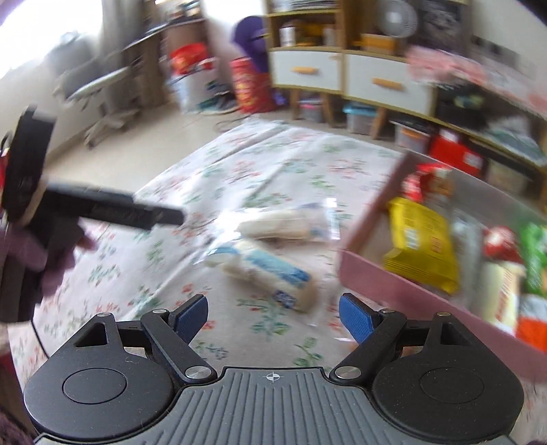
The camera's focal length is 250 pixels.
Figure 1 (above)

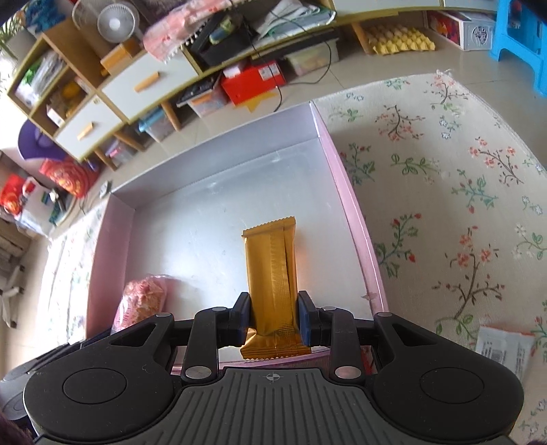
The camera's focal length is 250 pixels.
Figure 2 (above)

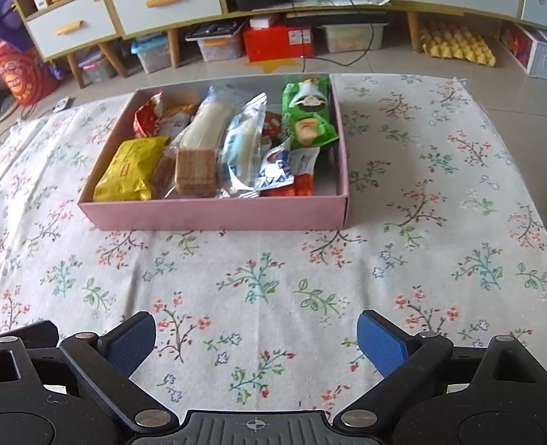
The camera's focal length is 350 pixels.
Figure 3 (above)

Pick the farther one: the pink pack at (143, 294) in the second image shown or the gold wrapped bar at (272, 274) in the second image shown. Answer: the pink pack
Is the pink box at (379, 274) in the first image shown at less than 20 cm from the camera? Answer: yep
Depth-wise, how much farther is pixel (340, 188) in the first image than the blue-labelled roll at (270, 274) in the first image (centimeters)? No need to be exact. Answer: approx. 10 cm
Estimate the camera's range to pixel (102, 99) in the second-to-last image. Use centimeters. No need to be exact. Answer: approx. 74 cm
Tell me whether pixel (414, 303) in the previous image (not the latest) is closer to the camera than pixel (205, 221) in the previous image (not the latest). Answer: yep
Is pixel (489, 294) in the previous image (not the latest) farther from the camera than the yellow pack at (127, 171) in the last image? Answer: nope
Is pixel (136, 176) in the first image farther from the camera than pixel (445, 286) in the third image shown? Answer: yep
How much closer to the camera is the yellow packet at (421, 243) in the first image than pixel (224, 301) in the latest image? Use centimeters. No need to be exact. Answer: 11 cm
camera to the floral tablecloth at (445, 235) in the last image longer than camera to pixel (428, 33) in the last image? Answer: nope
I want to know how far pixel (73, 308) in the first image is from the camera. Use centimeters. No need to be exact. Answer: approx. 22 cm
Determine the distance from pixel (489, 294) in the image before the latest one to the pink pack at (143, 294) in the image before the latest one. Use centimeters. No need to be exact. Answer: approx. 27 cm
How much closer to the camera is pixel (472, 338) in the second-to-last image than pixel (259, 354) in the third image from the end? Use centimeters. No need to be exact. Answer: 6 cm
